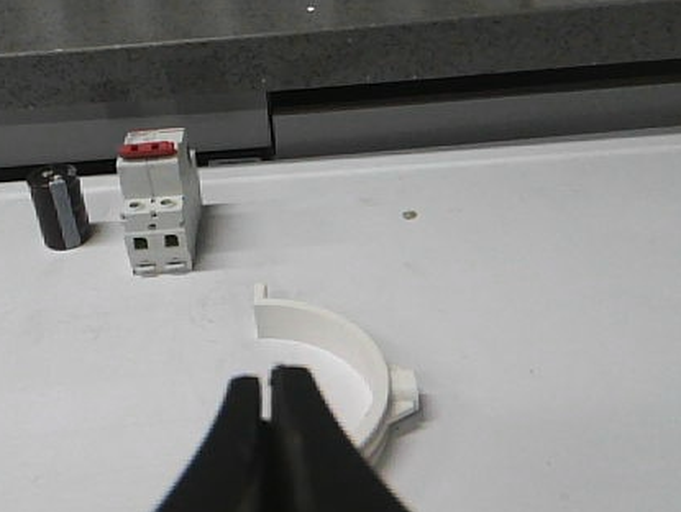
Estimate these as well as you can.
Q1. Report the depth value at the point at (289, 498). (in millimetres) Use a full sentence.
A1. The distance from the camera to the point at (289, 498) is 87 mm.

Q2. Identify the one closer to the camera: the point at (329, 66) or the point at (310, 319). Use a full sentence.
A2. Of the two, the point at (329, 66) and the point at (310, 319), the one nearest the camera is the point at (310, 319).

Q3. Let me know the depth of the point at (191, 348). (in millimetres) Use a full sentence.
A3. Looking through the camera, the point at (191, 348) is about 399 mm away.

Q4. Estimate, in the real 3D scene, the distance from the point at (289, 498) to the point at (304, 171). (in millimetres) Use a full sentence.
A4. The straight-line distance between the point at (289, 498) and the point at (304, 171) is 473 mm.

